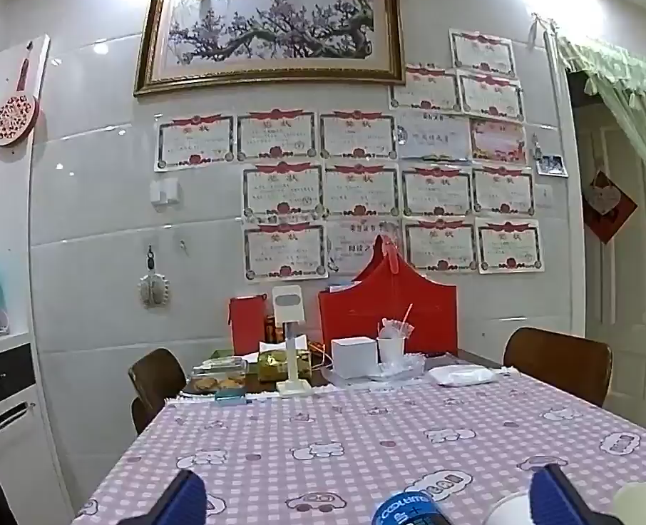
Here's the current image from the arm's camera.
### Tell me the distance between the spot at (610, 227) and the spot at (270, 158). Use meters. Just the number.
1.87

### Distance of the spot at (205, 163) from the lens? Use meters. Just the number.
1.43

### What's the distance to the spot at (270, 158) from the camera position? Use meters. Just the number.
1.45

### The spot at (196, 146) is how far from the camera? Use meters. Just the number.
1.43

